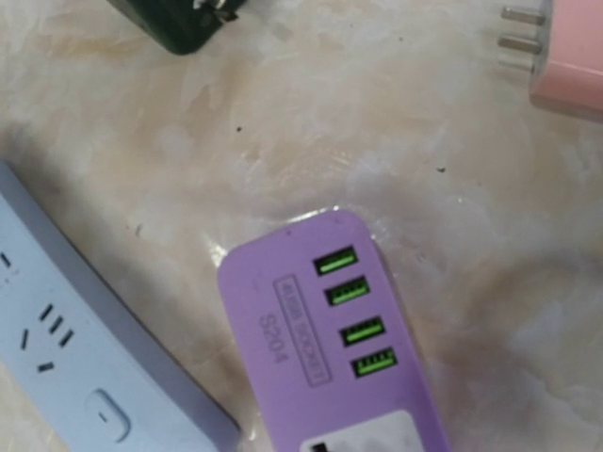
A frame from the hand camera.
depth of the spot at [180, 278] = 179 mm
d_depth(the spot at [201, 45], the purple power strip at [330, 348]) = 57 mm
depth to the spot at [383, 57] = 178 mm
point-to-point distance the purple power strip at [330, 348]–the spot at [214, 419] = 52 mm
